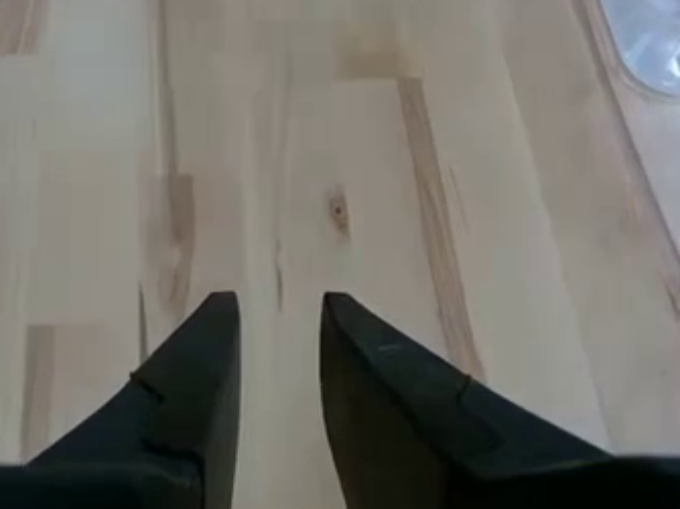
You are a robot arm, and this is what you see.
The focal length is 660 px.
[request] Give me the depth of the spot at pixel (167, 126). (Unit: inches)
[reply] Estimated at 11.1 inches.
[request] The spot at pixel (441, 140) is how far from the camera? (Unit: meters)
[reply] It's 0.307 meters away.
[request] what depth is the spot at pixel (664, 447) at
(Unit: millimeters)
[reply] Roughly 277 millimeters from the viewpoint.
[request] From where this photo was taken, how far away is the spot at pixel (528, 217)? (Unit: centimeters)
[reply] Roughly 30.2 centimeters.
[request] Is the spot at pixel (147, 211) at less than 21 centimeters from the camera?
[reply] nope
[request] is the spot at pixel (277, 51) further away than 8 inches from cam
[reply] yep
